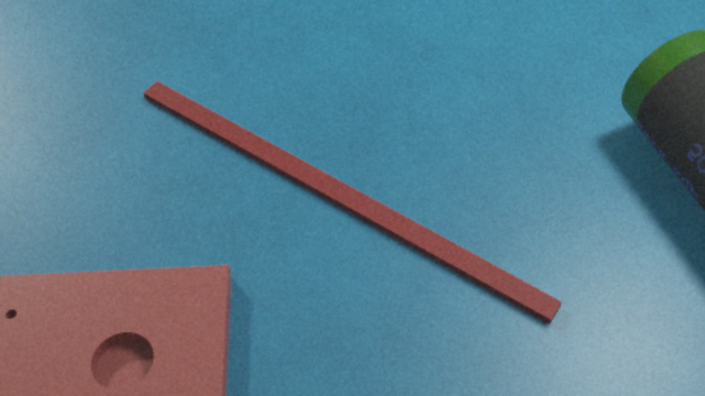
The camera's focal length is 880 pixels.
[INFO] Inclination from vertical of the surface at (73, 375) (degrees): 90°
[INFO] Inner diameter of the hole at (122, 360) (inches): 1 inch
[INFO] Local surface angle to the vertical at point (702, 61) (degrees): 80°
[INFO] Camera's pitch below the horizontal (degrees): 53°
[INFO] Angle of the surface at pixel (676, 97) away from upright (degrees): 40°
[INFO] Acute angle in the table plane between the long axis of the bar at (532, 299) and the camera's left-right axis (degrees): 35°
